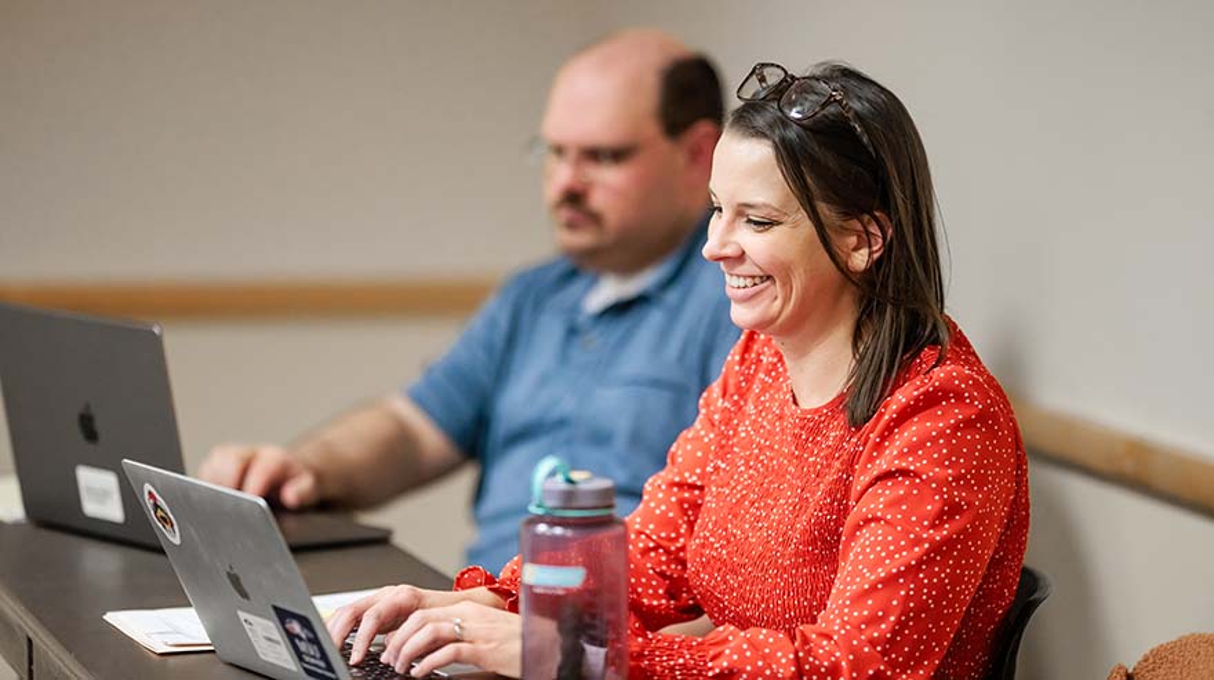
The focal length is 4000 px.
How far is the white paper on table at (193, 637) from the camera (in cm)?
371.7
